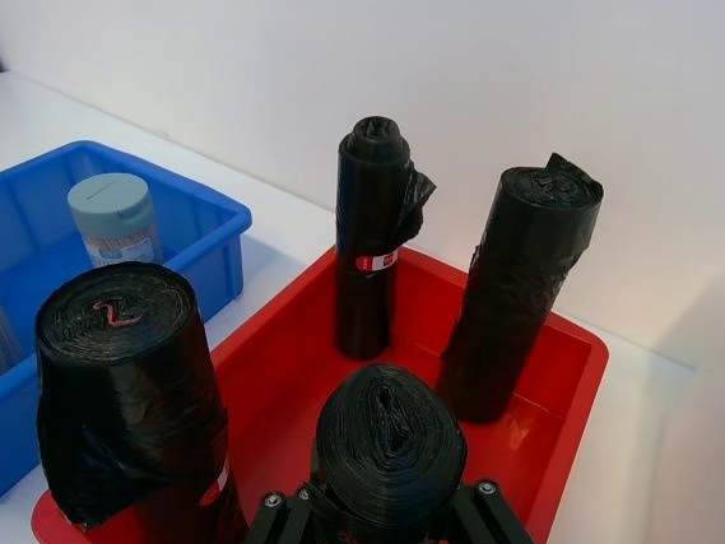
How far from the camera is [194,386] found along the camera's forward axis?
6.19 inches

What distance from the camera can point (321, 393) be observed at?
0.324 meters

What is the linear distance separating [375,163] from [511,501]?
20.0 cm

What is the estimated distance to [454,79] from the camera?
351mm

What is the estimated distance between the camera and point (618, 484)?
0.294 m

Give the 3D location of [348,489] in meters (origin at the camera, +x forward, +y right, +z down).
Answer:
(0.115, -0.003, 0.051)

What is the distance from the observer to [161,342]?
14.0 cm

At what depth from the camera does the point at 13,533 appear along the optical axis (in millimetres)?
249

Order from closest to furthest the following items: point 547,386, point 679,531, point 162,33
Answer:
point 679,531 → point 547,386 → point 162,33

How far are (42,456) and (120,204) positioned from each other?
216 mm

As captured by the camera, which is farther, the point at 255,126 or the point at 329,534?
the point at 255,126

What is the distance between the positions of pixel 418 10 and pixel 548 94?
103 millimetres

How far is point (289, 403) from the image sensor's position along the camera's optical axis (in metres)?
0.315

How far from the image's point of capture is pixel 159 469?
167 millimetres

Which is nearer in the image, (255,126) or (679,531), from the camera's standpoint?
(679,531)

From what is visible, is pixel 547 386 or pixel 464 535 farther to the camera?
pixel 547 386

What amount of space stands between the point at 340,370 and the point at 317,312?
4.5 centimetres

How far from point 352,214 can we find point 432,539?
0.593 ft

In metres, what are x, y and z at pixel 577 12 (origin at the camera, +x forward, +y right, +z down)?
(0.291, 0.124, -0.150)

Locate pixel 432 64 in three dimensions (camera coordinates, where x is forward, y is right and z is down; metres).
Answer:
(0.354, 0.049, -0.145)

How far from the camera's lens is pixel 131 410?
5.80 inches

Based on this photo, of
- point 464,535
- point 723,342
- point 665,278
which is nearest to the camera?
point 464,535
